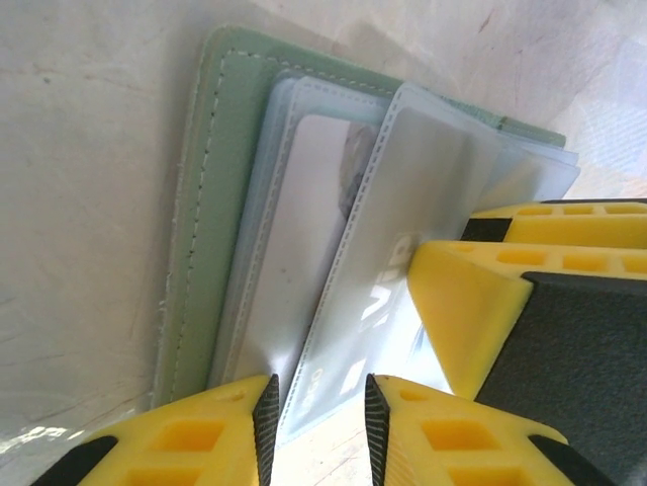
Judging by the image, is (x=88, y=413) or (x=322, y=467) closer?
(x=88, y=413)

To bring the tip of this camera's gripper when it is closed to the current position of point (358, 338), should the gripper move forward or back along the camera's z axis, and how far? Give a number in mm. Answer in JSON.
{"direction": "forward", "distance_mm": 24}

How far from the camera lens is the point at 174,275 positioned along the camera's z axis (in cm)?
7.3

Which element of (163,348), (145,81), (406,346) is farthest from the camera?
(406,346)

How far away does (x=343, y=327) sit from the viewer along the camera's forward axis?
4.22 inches

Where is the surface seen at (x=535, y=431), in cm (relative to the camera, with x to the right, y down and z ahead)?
(3.5, 3.0, 6.3)

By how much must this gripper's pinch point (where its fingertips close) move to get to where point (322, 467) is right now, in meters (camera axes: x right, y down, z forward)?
(0.001, 0.053, 0.064)

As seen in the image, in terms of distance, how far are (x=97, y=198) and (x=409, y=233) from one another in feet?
0.25

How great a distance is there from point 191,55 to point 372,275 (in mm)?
67

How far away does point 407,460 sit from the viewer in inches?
2.31

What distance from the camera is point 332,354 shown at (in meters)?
0.11

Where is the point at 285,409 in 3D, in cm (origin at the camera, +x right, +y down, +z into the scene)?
(-0.9, 4.4, 10.6)

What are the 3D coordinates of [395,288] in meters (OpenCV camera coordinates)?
(0.023, 0.013, 0.117)

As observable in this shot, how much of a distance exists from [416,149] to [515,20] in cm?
5.4

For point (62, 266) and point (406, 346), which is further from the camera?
point (406, 346)

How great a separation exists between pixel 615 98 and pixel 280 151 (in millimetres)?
197

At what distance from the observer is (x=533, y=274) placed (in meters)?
0.08

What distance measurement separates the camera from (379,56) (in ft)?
0.28

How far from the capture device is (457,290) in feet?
0.31

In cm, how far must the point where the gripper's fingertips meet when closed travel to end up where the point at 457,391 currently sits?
3.3

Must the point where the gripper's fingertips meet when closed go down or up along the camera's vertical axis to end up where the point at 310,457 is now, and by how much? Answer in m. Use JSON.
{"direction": "down", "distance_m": 0.044}

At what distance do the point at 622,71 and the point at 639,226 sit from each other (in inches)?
4.50

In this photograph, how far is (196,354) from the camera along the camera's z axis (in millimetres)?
82

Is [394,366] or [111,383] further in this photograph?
[394,366]

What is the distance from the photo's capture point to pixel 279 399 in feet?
0.34

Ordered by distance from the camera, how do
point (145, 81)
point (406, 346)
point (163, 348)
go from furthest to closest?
point (406, 346) → point (163, 348) → point (145, 81)

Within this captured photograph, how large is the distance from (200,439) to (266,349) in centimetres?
2.4
